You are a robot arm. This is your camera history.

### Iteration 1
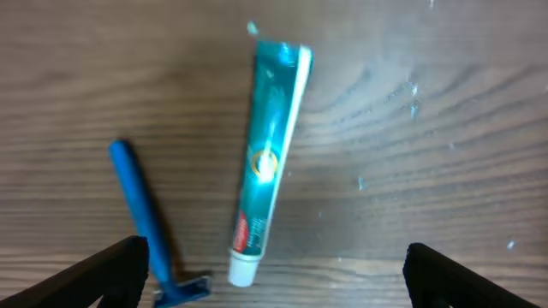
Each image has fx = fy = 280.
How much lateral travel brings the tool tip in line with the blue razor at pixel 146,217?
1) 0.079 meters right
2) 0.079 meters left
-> 2

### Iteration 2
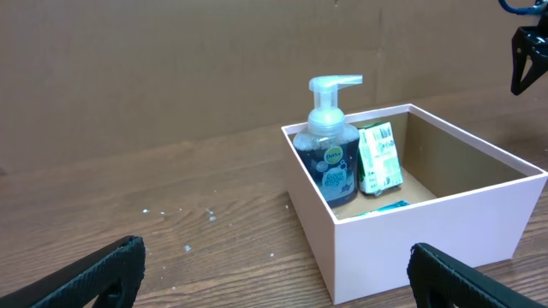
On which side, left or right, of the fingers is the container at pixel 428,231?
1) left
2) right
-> 2
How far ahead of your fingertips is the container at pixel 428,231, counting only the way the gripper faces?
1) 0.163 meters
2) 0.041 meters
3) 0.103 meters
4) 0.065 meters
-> 3

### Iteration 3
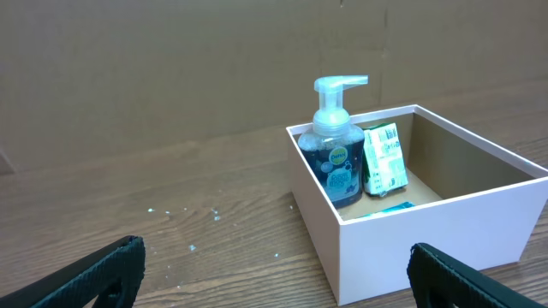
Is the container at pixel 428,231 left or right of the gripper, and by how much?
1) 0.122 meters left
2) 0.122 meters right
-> 2
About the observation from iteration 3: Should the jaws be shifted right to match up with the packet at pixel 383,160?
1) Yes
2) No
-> 1
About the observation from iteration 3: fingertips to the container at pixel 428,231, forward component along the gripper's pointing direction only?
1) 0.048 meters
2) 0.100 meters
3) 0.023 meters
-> 2
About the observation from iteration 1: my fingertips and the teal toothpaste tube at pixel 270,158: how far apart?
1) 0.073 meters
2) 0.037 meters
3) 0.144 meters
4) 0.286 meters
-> 1
